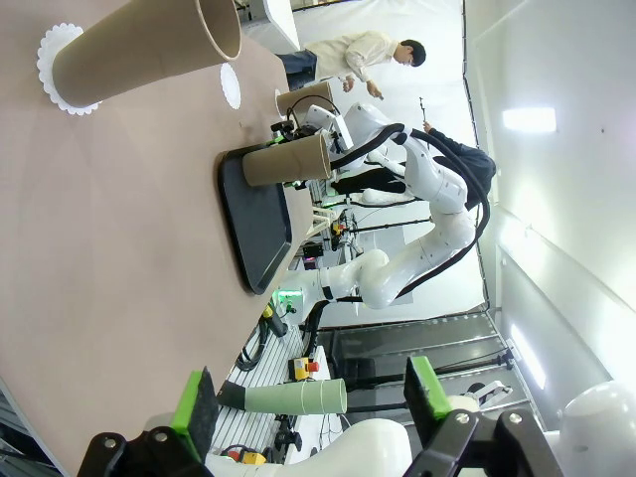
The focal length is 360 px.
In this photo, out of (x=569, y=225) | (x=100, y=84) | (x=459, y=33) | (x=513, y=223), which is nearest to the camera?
(x=100, y=84)

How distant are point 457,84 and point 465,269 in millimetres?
1767

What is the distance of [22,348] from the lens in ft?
0.597

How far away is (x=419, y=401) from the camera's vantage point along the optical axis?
111 millimetres

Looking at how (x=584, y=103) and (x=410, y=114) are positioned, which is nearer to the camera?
(x=584, y=103)

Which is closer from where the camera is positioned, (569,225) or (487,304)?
(569,225)

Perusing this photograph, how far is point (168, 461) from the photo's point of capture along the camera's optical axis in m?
0.080

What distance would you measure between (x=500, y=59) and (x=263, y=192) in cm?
277.7

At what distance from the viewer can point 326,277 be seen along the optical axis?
1.142 metres

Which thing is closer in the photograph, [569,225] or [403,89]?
[569,225]

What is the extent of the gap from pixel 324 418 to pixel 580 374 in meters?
2.092

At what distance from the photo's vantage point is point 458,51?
2.621m

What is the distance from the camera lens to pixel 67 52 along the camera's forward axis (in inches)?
8.49

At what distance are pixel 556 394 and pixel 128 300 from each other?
129.28 inches

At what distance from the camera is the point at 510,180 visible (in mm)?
2855

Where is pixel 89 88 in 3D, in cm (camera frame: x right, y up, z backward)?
(-18.0, 12.8, -23.5)

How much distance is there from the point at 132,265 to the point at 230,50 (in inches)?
8.73

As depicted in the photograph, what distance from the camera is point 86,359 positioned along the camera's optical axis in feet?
0.799

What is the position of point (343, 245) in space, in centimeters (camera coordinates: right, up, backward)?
(25.8, 0.3, -291.2)

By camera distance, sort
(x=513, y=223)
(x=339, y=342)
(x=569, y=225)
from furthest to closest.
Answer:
(x=339, y=342), (x=513, y=223), (x=569, y=225)

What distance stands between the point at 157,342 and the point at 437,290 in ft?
11.292

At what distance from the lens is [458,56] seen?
2.642 m

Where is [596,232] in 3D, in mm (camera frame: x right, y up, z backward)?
(1798, 90, -1773)
